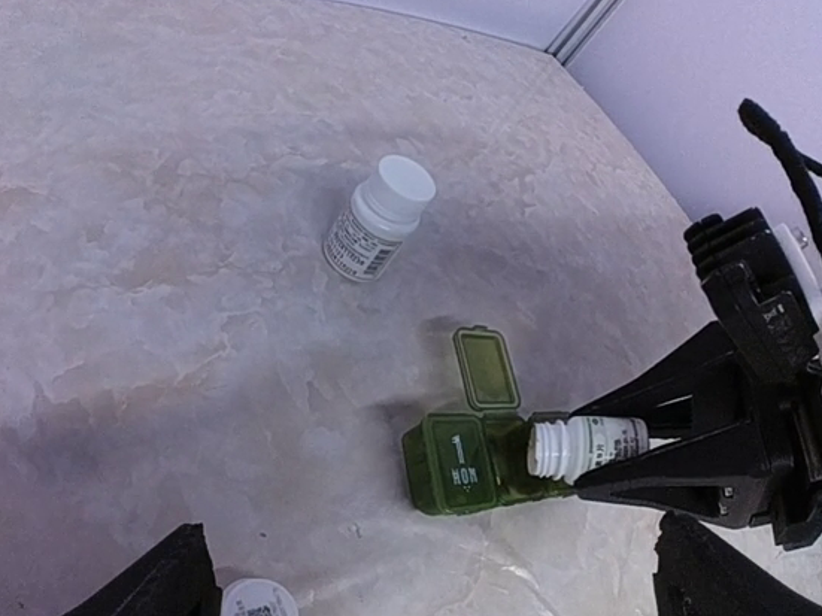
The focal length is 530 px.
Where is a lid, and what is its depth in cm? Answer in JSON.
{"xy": [484, 364], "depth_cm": 23.9}
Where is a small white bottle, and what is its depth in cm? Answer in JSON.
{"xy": [369, 233], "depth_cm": 23.1}
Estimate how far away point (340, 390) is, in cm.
21.9
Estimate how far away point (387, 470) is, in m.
0.208
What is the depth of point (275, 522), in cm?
17.3
